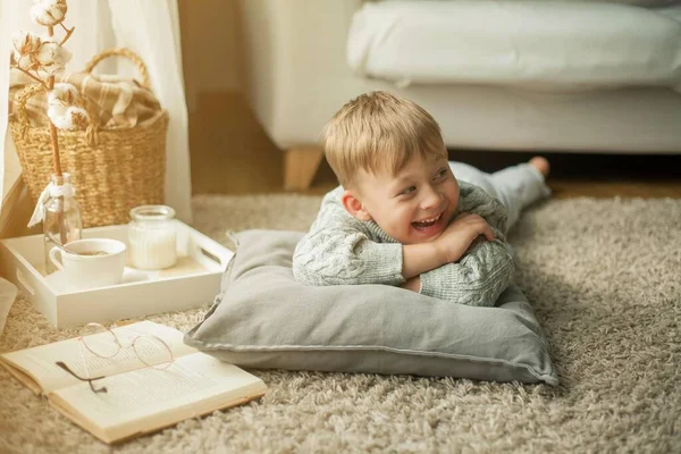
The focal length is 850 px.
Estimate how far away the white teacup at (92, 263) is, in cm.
143.9
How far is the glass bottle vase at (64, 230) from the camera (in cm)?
150.7
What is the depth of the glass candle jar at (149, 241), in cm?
161.0
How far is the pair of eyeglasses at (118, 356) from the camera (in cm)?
123.0
